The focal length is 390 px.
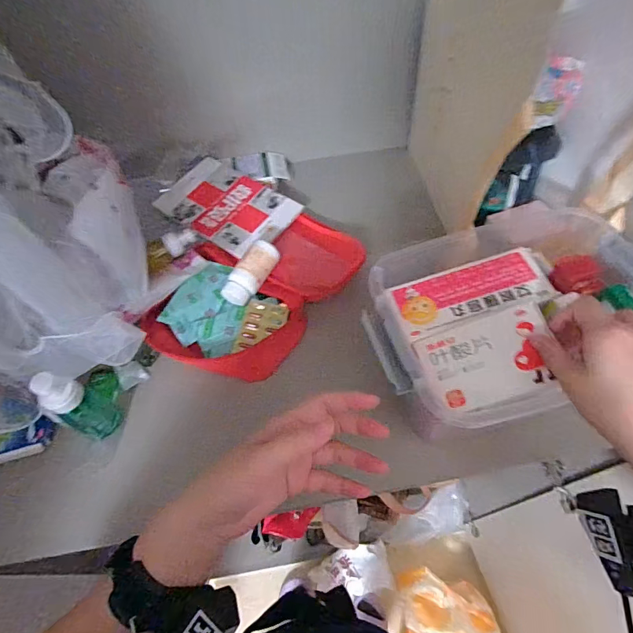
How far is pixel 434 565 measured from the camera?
1.254 meters

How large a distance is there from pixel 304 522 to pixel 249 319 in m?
0.803

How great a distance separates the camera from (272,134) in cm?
73.7

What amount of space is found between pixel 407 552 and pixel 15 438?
1197mm

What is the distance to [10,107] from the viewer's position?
1.143 feet

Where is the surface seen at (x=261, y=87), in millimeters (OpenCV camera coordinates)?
(-97, -402, 690)

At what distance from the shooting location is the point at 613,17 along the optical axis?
17.48 inches

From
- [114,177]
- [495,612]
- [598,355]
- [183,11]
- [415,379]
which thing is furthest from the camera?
[495,612]

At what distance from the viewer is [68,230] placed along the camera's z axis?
0.429 metres

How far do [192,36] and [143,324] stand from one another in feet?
1.459

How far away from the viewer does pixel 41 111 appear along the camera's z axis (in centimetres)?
36.4

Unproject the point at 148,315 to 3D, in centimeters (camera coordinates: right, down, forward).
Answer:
(-22.5, -0.2, 52.8)

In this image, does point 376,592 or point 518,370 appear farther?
point 376,592

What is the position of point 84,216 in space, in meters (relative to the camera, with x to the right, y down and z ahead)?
(-0.264, -0.114, 0.448)

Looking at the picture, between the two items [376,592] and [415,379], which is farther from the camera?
[376,592]

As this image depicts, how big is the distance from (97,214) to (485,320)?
449mm

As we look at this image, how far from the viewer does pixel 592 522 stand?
1.006ft

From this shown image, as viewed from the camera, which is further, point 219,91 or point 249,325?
point 219,91

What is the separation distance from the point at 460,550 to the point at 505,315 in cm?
117.1

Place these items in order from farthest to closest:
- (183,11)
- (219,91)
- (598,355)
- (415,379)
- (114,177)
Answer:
(219,91) > (183,11) > (114,177) > (415,379) > (598,355)

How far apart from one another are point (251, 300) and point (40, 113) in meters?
0.301

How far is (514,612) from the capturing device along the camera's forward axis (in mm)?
1150

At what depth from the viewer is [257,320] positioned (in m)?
0.546
